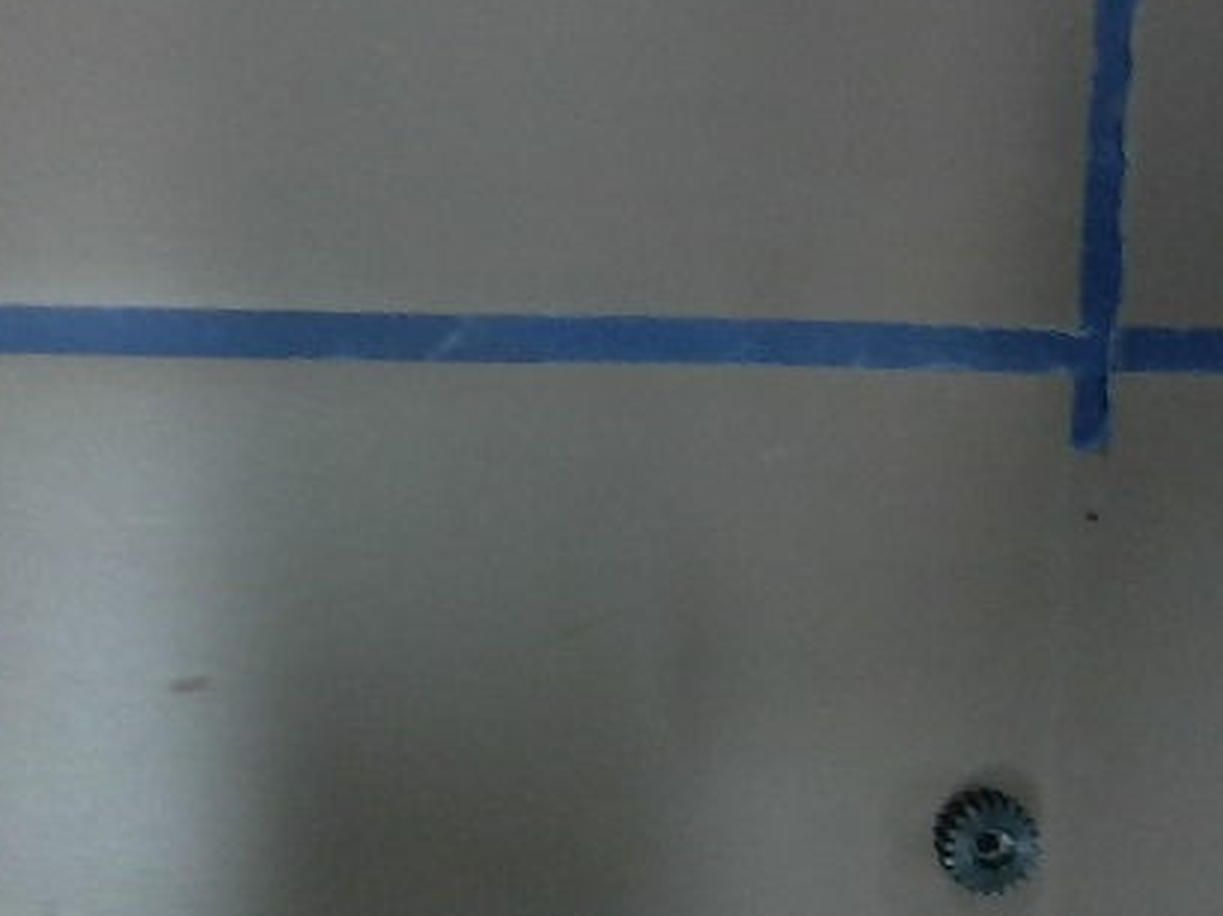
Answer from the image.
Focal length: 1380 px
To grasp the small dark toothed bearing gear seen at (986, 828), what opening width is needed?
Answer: 0.9 inches.
